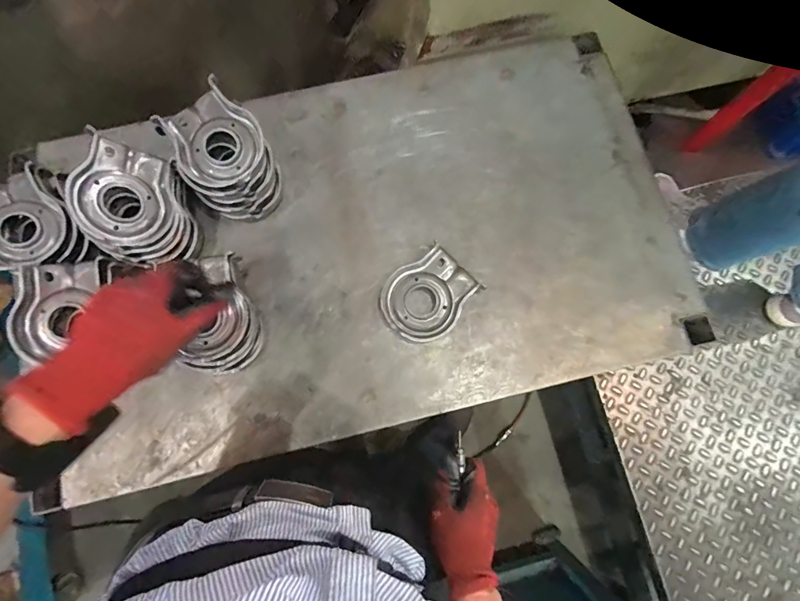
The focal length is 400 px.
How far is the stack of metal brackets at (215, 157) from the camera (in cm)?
53.3
